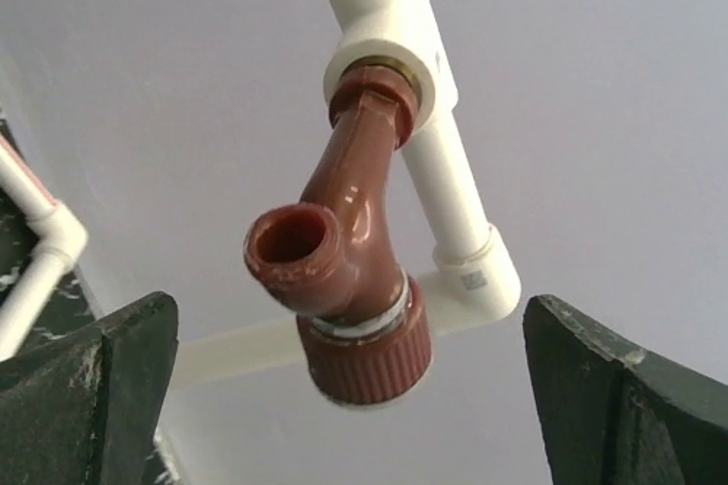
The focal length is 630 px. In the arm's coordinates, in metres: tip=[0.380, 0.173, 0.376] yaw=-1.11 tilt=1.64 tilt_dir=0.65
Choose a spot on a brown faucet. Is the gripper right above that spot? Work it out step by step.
Brown faucet: pixel (318, 252)
Where the gripper would land: (347, 303)
Offset right in the picture ≈ -0.026 m
Offset up in the picture ≈ -0.013 m (as if seen from straight overhead; perspective puts the point's pixel above the landing spot)
Picture right, in the arm's axes = (cos(yaw), sin(yaw)) = (cos(-1.11), sin(-1.11)) = (0.445, -0.896)
Picture up, in the arm's axes = (-sin(yaw), cos(yaw)) = (0.896, 0.445)
Move = offset right × picture right + offset up × picture up = -0.026 × (0.445, -0.896) + (-0.013) × (0.896, 0.445) = (-0.023, 0.018) m
Target = tip + move = (0.380, 0.173) + (-0.023, 0.018) = (0.357, 0.191) m
Length of the move = √((-0.023)² + 0.018²) = 0.029 m
Lined up (within 0.02 m)? 0.029 ≥ 0.02, so no
